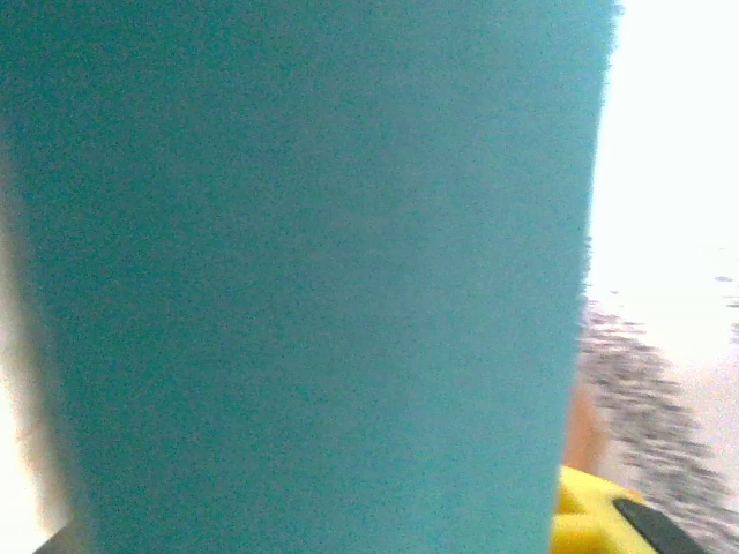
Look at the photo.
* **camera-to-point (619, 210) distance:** 450 millimeters.
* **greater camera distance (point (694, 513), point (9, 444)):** Point (694, 513).
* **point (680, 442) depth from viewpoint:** 424 millimeters.
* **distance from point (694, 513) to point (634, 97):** 398 millimeters.
